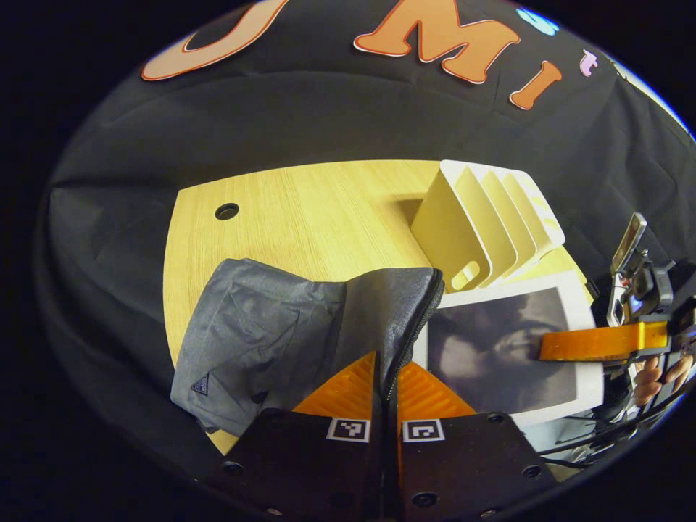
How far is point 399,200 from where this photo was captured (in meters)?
0.563

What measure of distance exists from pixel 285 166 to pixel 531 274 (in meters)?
0.756

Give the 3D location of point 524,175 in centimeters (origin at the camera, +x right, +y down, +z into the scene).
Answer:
(45.3, -26.6, 44.0)

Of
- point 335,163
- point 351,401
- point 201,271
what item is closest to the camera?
point 351,401

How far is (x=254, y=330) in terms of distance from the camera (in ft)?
0.999

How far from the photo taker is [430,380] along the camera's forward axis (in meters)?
0.098

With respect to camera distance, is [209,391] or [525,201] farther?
[525,201]

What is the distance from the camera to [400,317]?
13.5 centimetres

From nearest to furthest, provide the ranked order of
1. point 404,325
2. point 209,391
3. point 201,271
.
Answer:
1. point 404,325
2. point 209,391
3. point 201,271

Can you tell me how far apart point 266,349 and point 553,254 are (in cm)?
89.2

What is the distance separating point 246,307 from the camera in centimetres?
32.3

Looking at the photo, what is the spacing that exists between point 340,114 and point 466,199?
1.180 feet

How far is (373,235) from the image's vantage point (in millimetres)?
481

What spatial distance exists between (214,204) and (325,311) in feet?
1.280

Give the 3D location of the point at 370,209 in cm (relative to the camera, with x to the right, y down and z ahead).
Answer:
(4.9, -13.7, 52.5)

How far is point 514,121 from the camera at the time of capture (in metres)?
0.507

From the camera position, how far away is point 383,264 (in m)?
0.442

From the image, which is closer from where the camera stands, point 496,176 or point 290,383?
point 290,383

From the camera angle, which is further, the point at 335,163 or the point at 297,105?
the point at 335,163

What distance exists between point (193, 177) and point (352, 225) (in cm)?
44.6

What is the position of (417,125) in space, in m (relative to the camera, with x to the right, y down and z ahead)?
(0.172, -0.421, 0.511)

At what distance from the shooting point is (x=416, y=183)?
2.032 feet

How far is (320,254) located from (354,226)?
0.107 m
